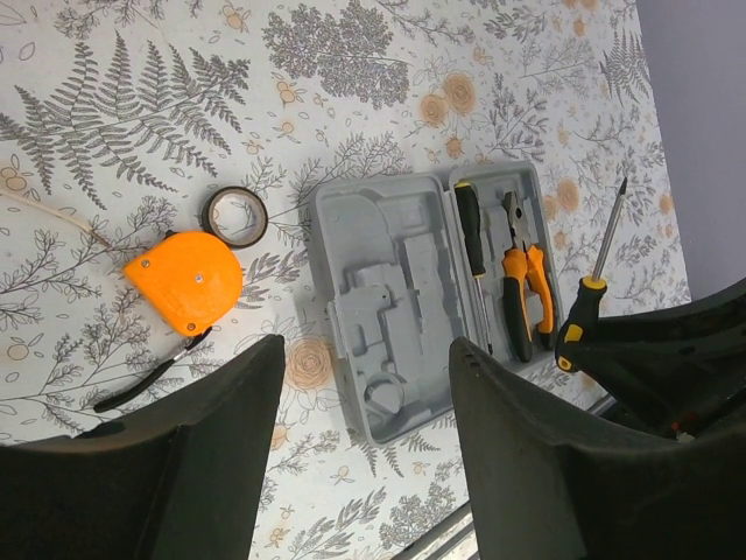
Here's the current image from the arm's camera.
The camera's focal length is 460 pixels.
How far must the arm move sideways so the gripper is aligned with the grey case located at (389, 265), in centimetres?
1.6 cm right
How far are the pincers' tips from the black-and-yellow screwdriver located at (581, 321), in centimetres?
22.4 cm
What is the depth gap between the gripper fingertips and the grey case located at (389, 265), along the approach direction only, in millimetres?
163 mm
